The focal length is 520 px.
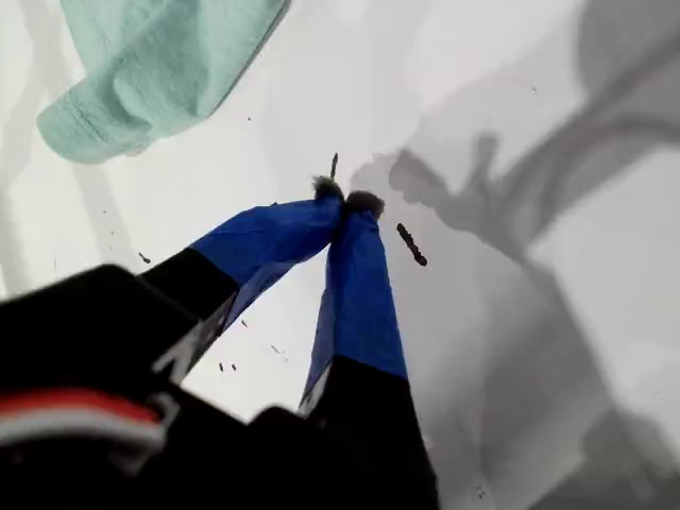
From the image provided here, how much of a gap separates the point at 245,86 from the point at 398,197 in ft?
0.268

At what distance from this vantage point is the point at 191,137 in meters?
0.234

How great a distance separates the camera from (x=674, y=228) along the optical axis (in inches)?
4.99

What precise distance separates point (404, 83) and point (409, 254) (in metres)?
0.055

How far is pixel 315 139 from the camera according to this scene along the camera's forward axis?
18.9 centimetres

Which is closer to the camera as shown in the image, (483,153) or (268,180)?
(483,153)

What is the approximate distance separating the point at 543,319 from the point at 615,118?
0.057 m

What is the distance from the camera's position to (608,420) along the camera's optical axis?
14.5 cm

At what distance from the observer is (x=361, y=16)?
0.553ft

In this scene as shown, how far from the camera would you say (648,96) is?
0.125 meters

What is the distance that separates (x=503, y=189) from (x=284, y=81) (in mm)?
92

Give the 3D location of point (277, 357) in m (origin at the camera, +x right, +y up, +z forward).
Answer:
(-0.025, -0.044, 0.223)

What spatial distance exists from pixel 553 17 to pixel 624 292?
0.073 meters

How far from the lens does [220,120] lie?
0.220 meters

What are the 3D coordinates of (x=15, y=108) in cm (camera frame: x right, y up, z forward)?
(-21.2, 9.6, 34.6)

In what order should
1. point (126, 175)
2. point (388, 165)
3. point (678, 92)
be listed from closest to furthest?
point (678, 92)
point (388, 165)
point (126, 175)

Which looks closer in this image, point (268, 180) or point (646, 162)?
point (646, 162)

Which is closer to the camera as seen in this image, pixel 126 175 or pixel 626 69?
pixel 626 69

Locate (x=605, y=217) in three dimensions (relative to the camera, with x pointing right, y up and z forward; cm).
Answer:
(6.9, 1.0, 13.6)

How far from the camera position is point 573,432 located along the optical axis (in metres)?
0.151

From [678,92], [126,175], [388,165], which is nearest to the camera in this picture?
[678,92]

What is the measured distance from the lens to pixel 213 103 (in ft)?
0.707

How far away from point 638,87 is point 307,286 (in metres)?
0.126
